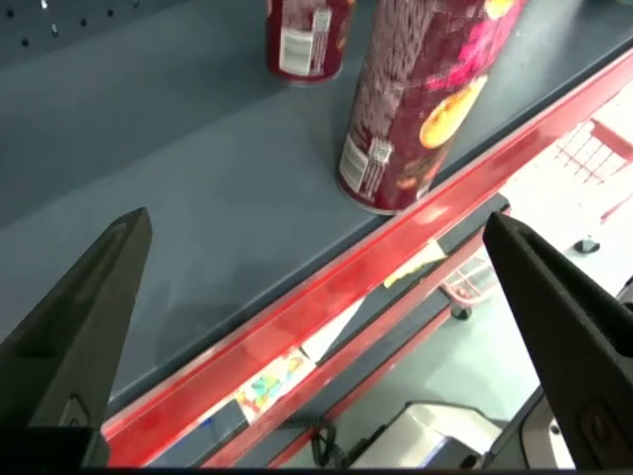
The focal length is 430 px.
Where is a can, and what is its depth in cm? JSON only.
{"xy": [439, 38], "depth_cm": 19.4}
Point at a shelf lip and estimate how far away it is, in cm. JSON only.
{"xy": [161, 416], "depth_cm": 23.3}
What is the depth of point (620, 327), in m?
0.089
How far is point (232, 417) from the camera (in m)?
0.600
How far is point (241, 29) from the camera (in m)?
0.390
